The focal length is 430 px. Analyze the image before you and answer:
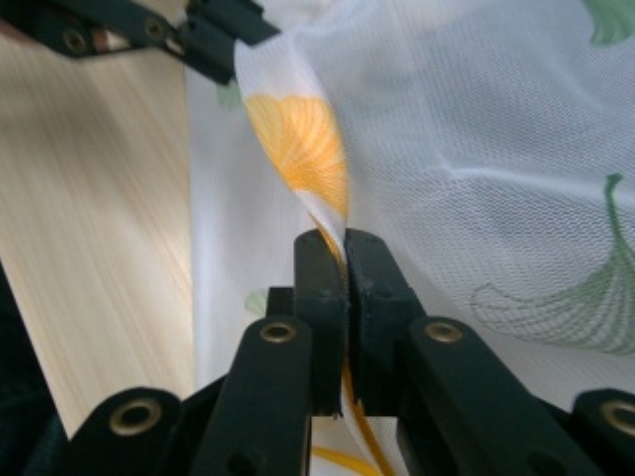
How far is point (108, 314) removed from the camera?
195 mm

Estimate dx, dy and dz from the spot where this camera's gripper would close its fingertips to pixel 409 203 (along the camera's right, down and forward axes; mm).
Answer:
(36, -23, 73)

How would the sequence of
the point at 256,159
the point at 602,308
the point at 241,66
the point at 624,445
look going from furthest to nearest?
the point at 256,159 > the point at 602,308 > the point at 241,66 > the point at 624,445

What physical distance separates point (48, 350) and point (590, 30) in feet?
0.951

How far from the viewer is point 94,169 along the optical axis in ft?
0.732

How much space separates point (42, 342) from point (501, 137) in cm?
23.0

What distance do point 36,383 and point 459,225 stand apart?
0.814 ft

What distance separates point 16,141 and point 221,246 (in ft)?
0.491

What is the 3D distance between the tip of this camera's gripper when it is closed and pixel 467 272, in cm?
8.6

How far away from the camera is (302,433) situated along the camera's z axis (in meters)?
0.052

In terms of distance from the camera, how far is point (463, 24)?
204mm

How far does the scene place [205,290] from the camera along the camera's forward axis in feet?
0.620

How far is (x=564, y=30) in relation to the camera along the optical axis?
20.2 cm

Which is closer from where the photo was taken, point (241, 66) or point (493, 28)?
point (241, 66)

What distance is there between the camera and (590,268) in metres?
0.170

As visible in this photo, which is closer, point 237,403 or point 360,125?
point 237,403

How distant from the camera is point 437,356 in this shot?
67 mm

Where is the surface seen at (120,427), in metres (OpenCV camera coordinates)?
(-0.026, 0.025, 0.054)

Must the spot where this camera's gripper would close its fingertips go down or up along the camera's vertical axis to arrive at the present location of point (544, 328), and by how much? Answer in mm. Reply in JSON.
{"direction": "down", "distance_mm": 26}

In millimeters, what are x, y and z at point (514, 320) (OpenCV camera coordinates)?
(77, 32, 171)

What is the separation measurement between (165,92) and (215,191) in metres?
0.072

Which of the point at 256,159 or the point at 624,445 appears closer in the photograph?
the point at 624,445

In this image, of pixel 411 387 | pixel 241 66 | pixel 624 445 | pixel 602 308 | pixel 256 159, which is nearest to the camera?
pixel 624 445

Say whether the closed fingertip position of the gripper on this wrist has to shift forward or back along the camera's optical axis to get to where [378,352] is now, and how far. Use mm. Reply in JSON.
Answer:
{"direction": "back", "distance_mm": 33}

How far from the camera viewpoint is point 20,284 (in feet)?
0.685

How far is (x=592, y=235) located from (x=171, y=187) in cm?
18.5

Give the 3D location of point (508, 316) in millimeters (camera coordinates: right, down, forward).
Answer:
(75, 31, 172)
